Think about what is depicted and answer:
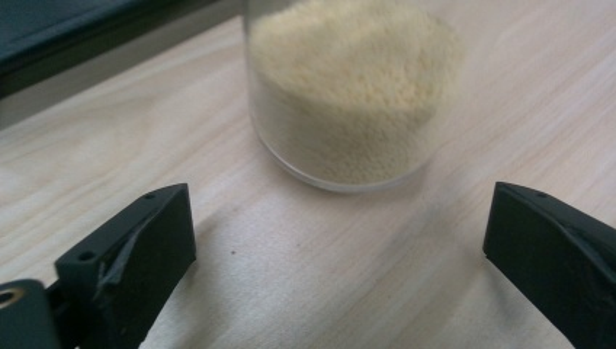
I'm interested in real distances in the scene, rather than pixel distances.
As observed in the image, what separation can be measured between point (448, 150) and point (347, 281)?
0.084m

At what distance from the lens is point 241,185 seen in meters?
0.151

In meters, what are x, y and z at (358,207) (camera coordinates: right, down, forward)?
(0.023, 0.015, 0.145)

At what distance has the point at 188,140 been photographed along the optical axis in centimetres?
16.5

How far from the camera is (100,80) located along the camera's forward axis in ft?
0.611

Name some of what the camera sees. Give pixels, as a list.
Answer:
- pale jar [352, 87]

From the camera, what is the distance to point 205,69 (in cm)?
19.0

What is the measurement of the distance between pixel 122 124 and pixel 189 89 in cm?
4.1

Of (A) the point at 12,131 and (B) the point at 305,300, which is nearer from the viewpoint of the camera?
(B) the point at 305,300

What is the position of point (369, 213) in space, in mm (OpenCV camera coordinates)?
(28, 17, 143)

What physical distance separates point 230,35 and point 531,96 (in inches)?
7.26

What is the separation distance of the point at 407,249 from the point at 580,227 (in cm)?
7.1

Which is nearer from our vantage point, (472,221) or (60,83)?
(472,221)

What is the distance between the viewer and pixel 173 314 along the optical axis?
12.3 centimetres

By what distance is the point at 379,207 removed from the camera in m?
0.144

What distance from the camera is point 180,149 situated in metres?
0.162

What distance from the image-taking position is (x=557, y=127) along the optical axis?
0.540 ft

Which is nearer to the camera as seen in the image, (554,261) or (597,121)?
(554,261)
